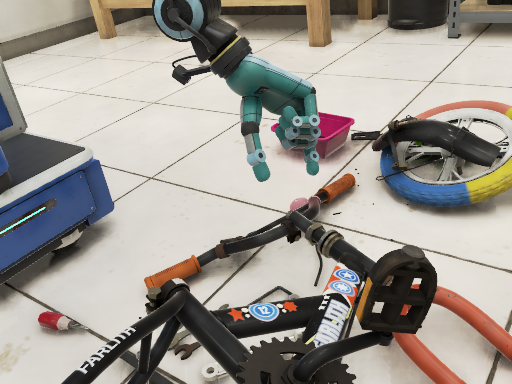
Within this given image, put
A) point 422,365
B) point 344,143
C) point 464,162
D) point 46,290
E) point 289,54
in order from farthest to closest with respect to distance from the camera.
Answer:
point 289,54 → point 344,143 → point 464,162 → point 46,290 → point 422,365

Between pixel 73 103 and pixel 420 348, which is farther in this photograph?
pixel 73 103

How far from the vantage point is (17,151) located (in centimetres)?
92.9

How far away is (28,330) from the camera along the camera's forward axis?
0.762m

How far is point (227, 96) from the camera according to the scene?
1.612 metres

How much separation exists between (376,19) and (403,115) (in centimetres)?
118.9

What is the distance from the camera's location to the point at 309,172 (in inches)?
28.99

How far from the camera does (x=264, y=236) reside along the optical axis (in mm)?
779

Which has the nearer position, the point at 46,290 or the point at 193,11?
the point at 193,11

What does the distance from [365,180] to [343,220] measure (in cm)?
15.4

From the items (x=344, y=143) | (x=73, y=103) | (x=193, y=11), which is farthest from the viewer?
(x=73, y=103)

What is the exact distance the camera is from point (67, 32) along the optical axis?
112.09 inches

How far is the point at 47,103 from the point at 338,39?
46.93 inches

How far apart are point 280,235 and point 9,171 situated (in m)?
0.485

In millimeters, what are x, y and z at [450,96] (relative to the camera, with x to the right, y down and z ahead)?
(541, -266, 1361)

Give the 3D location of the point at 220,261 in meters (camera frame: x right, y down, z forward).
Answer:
(-0.062, 0.121, 0.849)

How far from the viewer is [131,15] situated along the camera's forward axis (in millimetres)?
3188

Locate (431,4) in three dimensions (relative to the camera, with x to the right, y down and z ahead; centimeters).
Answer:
(71.0, -75.9, 198.1)

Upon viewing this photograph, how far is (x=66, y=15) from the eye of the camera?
9.292 feet

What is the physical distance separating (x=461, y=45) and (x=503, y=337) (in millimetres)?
1440

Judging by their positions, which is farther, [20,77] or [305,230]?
[20,77]

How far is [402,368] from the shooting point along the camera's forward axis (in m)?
0.612

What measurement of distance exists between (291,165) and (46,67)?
170.3cm
